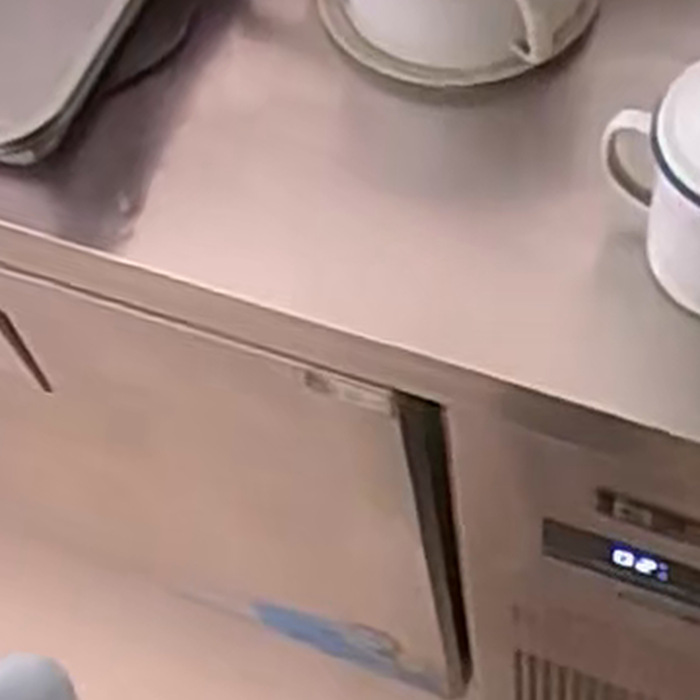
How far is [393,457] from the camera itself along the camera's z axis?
2.763ft

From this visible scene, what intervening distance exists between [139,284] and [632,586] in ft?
1.216

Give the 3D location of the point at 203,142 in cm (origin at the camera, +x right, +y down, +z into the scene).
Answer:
(-8.9, -12.6, 80.7)

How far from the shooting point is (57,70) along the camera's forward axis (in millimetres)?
1087

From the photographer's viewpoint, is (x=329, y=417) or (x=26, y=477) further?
(x=26, y=477)

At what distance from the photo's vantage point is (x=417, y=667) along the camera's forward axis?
119.5 centimetres

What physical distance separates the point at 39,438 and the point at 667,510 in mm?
585

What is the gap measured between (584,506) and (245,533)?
40.2cm

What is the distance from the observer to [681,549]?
0.775 metres

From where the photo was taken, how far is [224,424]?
2.989ft

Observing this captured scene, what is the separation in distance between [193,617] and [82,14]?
699 mm

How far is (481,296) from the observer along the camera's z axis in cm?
79.2

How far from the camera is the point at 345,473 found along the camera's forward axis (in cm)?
90.4

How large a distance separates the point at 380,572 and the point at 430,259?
0.344 m

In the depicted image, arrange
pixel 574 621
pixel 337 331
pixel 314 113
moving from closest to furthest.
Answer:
1. pixel 337 331
2. pixel 314 113
3. pixel 574 621

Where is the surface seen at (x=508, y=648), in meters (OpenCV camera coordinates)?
(0.135, 0.254, 1.110)

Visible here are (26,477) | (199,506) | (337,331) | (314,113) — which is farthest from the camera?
(26,477)

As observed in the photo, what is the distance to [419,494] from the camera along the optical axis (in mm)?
877

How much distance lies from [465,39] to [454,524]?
12.86 inches

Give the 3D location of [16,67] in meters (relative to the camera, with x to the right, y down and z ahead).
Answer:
(-0.277, -0.235, 1.112)

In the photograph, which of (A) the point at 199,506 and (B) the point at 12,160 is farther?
(A) the point at 199,506

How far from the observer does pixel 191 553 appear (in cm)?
120.8

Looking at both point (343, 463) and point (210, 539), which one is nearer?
point (343, 463)
